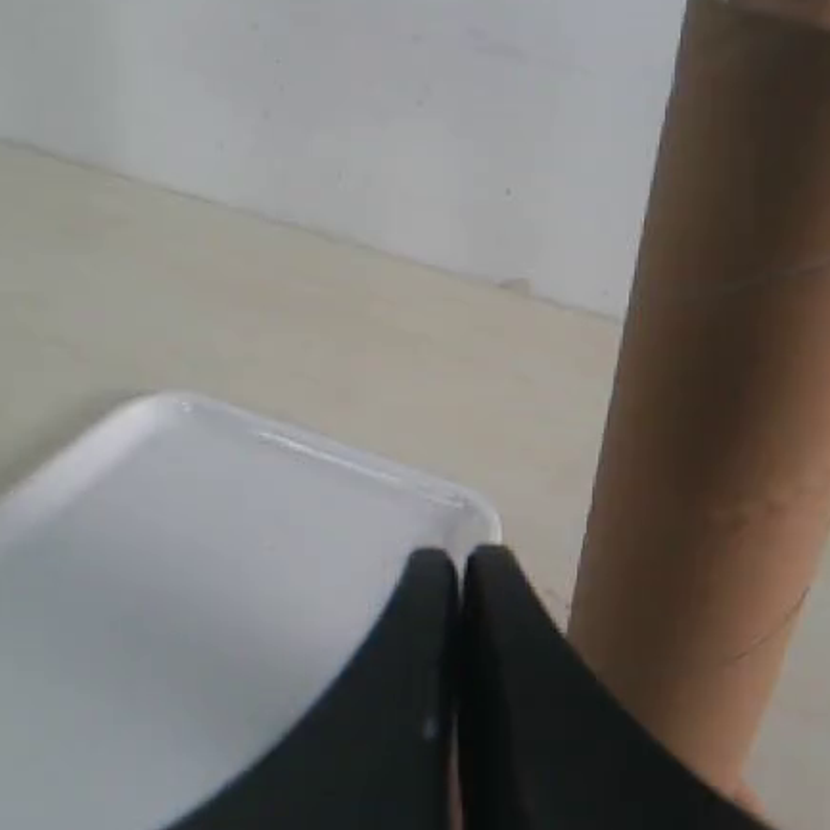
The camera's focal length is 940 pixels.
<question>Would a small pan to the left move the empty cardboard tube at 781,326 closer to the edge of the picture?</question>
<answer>yes</answer>
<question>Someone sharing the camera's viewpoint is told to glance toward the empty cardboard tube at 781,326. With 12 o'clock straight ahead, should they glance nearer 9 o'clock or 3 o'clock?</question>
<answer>3 o'clock</answer>
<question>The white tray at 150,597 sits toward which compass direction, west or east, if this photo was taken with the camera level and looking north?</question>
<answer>west</answer>
